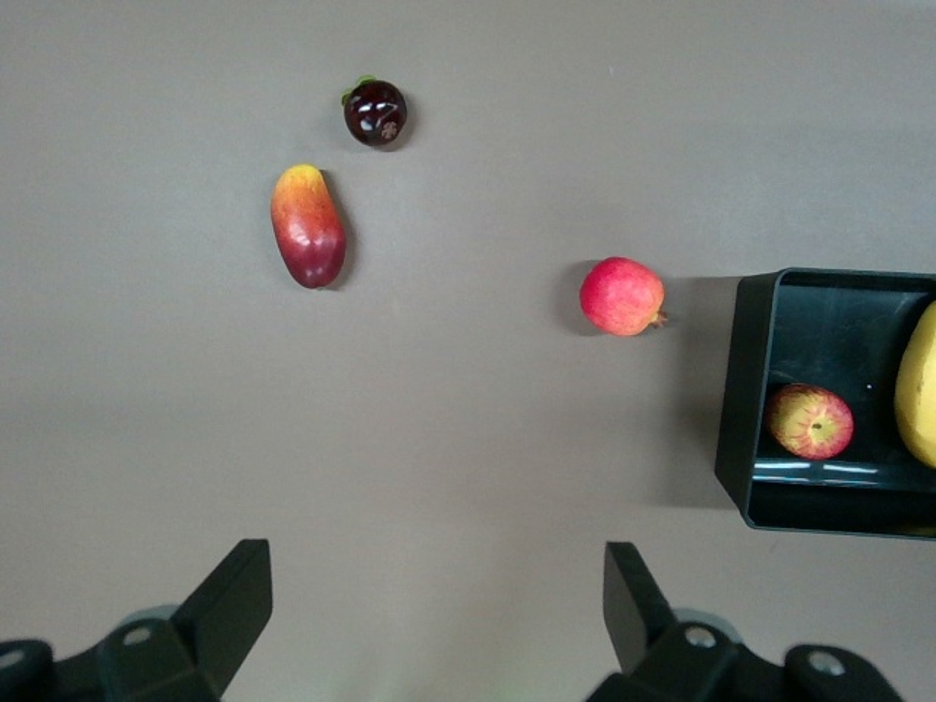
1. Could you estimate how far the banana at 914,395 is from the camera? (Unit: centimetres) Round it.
54 centimetres
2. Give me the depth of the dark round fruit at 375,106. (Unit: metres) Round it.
0.53 metres
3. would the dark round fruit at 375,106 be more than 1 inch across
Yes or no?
yes
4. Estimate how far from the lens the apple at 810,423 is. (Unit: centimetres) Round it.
54 centimetres
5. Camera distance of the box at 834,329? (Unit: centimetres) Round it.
59 centimetres
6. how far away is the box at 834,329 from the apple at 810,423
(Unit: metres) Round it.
0.12 metres
